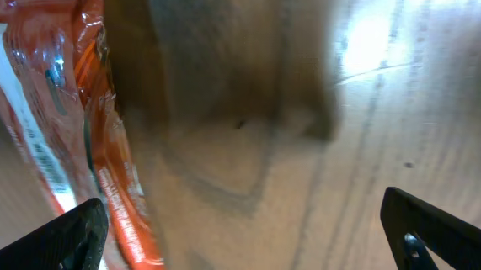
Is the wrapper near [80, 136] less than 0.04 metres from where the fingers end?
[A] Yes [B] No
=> [B]
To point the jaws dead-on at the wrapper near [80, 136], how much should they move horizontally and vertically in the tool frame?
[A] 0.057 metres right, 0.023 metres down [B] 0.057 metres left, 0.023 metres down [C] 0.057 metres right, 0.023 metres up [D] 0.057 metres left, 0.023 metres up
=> [D]
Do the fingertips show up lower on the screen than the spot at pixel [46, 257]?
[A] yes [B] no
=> [B]
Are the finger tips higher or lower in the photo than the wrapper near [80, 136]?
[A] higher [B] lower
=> [B]
